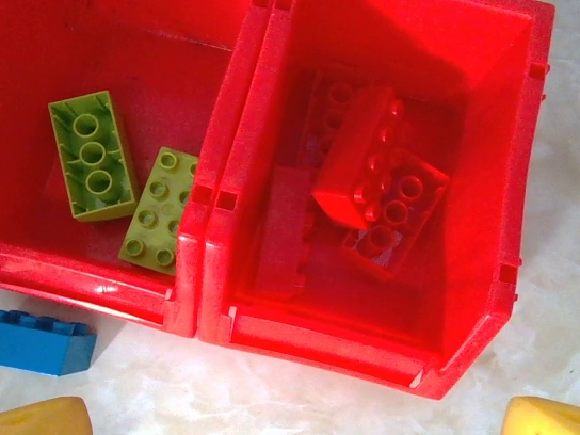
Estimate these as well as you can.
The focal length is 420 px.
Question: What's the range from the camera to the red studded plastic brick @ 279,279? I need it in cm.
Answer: 20.1

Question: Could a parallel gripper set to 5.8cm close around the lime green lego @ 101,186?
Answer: yep

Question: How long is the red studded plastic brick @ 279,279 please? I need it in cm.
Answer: 6.4

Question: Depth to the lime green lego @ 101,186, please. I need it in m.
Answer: 0.221

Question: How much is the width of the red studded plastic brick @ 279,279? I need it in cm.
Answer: 2.0

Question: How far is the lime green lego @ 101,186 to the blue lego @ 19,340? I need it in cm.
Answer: 8.6

